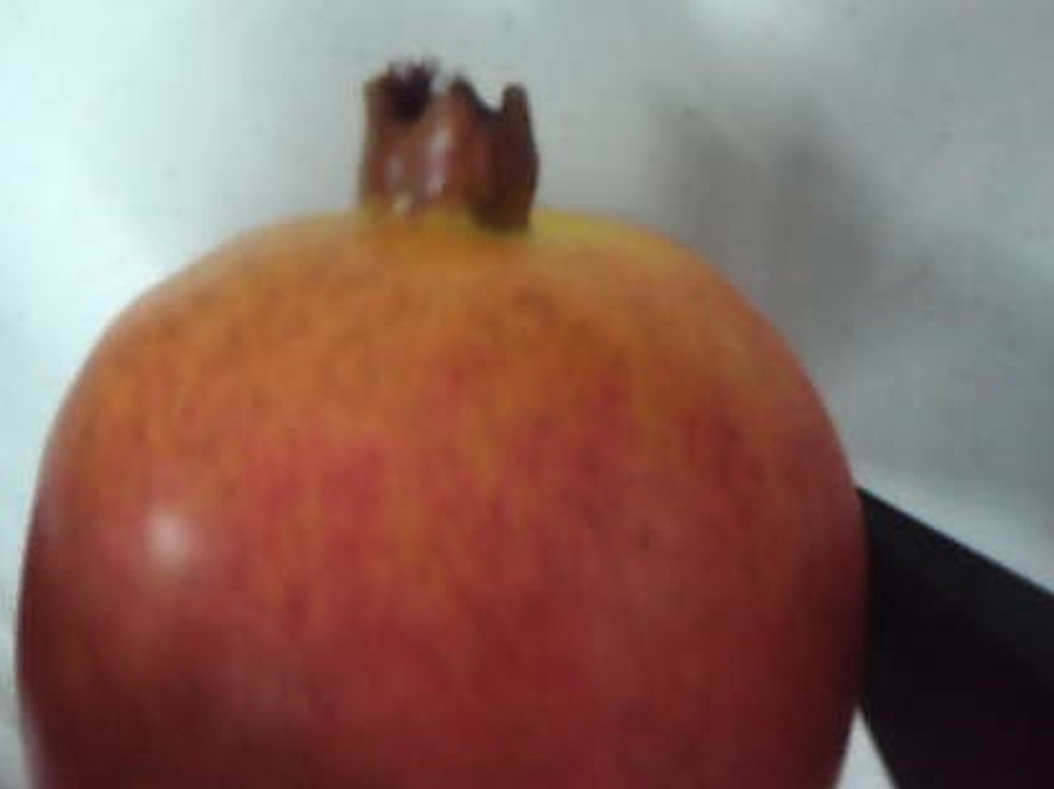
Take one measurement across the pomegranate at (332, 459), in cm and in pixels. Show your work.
True size ≈ 6.7 cm
Edge pixels: (44, 459), (841, 459)
Apparent size = 841 − 44 = 797 px
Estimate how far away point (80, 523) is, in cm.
8.5
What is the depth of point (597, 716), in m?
0.075
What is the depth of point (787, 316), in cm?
13.1
